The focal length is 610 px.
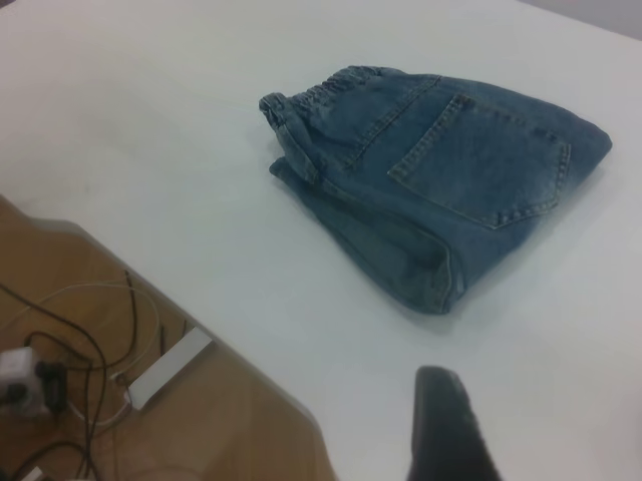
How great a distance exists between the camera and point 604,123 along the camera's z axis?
54.0 centimetres

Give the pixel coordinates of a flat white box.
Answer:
(166, 365)

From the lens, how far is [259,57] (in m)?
0.649

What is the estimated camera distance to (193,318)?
45.0cm

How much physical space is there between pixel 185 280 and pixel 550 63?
41.0 cm

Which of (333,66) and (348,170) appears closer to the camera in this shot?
(348,170)

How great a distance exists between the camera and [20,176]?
0.563m

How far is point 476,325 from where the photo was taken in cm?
42.1

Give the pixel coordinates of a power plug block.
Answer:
(25, 382)

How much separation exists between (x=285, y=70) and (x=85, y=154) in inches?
8.45

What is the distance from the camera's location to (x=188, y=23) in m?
0.697

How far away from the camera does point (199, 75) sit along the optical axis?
63.7 centimetres

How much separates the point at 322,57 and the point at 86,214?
28.9 centimetres

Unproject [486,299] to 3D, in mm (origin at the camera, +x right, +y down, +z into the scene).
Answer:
(120, 38, 433)

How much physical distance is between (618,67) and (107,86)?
508 mm

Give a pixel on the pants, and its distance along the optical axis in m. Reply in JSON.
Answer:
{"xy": [440, 190], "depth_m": 0.439}

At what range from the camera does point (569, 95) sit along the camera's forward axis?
569 mm

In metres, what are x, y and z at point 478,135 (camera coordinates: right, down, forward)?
(0.123, -0.084, 0.465)

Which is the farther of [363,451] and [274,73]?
[274,73]
